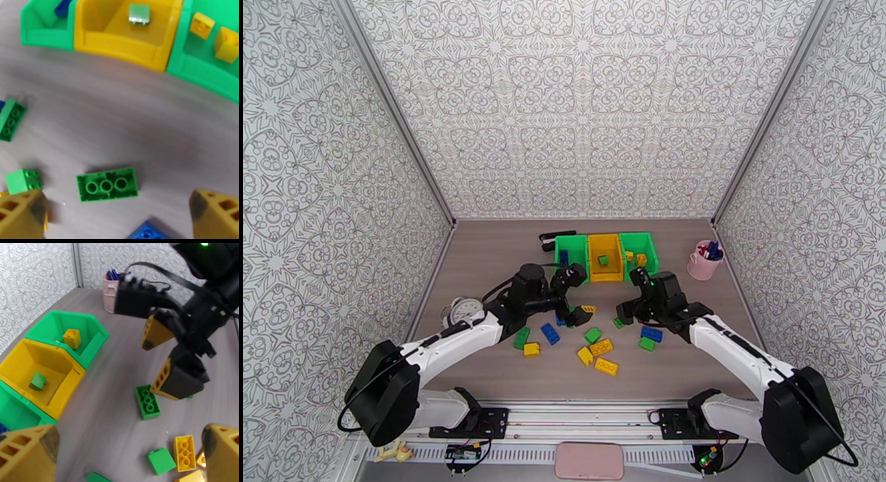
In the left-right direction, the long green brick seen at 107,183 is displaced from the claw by 0.6in left.
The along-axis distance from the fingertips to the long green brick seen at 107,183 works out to 2.4in.
